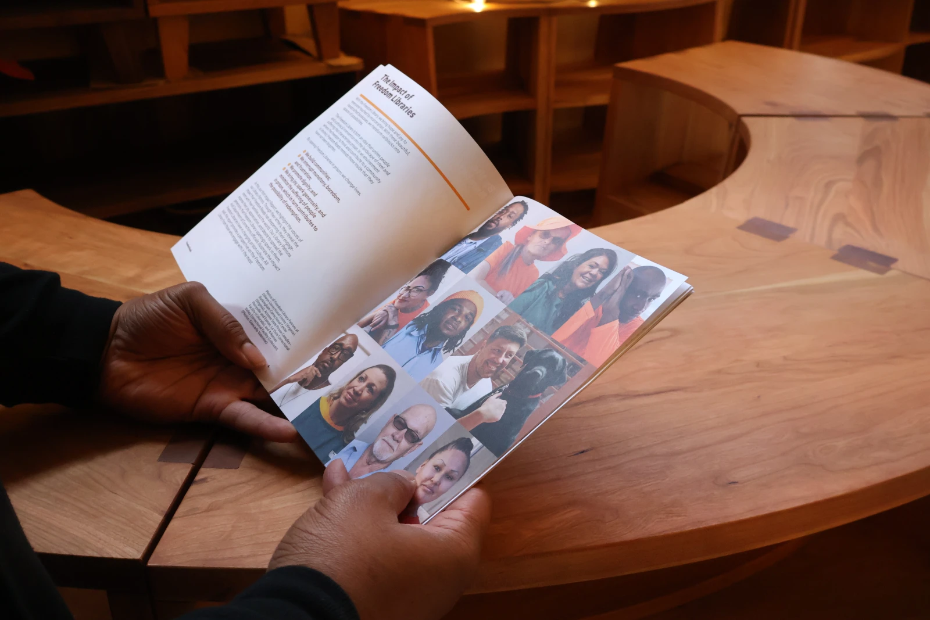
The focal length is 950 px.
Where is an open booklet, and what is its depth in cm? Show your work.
Pixel: (418, 292)
Opposite edges: (228, 199), (593, 377)
Size in pixels = √((593 − 228)² + (377 − 199)²) = 406 px
Actual size ≈ 25.2 cm
Depth = focal length × actual size ÷ size in pixels = 950 × 25.2 ÷ 406 = 59.0 cm
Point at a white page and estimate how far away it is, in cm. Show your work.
Pixel: (348, 215)
Opposite edges: (228, 308), (457, 124)
Size in pixels = √((457 − 228)² + (308 − 124)²) = 294 px
Actual size ≈ 18.8 cm
Depth = focal length × actual size ÷ size in pixels = 950 × 18.8 ÷ 294 = 60.7 cm
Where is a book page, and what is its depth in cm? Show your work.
Pixel: (476, 352)
Opposite edges: (314, 450), (635, 255)
Size in pixels = √((635 − 314)² + (450 − 255)²) = 376 px
Actual size ≈ 21.8 cm
Depth = focal length × actual size ÷ size in pixels = 950 × 21.8 ÷ 376 = 55.1 cm
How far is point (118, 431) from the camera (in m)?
0.571
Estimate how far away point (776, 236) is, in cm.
78.5
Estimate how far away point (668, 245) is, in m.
0.770
